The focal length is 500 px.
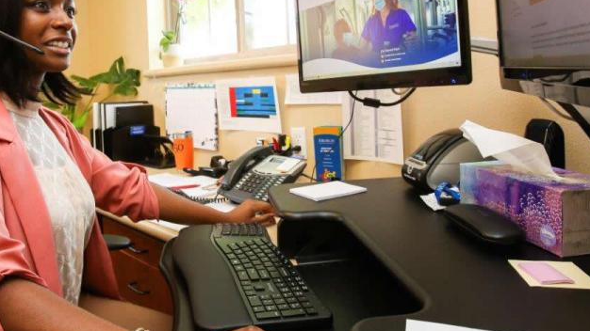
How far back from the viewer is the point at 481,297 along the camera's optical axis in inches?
21.5

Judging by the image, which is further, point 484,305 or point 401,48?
point 401,48

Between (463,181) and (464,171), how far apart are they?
0.06 feet

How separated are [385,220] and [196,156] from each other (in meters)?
1.47

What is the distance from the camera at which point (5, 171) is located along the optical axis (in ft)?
2.65

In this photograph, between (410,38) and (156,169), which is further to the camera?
(156,169)

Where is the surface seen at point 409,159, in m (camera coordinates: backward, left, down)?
(-1.10, -0.24, -0.01)

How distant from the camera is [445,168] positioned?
103 cm

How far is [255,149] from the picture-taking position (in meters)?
1.60

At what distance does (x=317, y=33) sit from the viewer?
1.32 m

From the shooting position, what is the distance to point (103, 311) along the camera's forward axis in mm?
1098

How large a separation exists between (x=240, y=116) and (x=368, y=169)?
0.65 metres

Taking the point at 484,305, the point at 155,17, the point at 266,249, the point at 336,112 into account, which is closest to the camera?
the point at 484,305

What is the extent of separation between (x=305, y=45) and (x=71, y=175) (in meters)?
0.71

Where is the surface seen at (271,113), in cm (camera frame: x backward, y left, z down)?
(-182, 9, -19)

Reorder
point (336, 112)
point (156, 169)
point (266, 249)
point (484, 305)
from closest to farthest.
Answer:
point (484, 305) → point (266, 249) → point (336, 112) → point (156, 169)

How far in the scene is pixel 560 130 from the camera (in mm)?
1032

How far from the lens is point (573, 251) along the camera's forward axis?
67cm

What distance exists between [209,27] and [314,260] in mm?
1698

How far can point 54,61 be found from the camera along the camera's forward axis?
38.8 inches

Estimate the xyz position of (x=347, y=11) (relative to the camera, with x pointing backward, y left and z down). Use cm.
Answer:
(-122, -12, -37)

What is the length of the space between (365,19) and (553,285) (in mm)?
767

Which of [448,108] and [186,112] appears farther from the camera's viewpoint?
[186,112]
